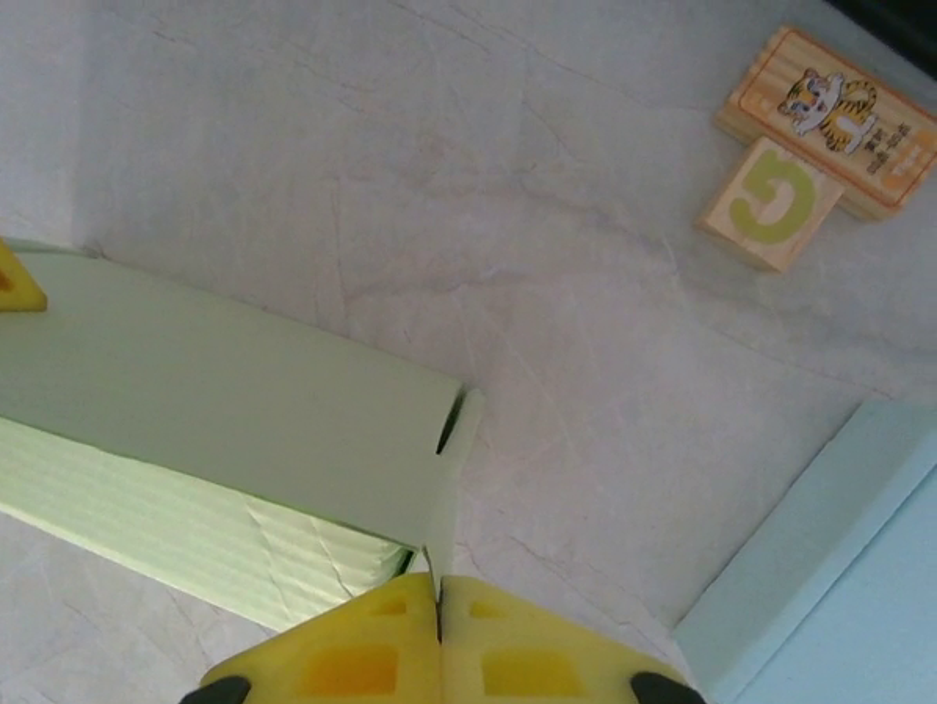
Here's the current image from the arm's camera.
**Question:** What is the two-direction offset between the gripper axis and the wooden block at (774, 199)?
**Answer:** right: 10.2 centimeters; up: 4.0 centimeters

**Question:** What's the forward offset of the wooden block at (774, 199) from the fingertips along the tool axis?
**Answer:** 12.1 centimeters

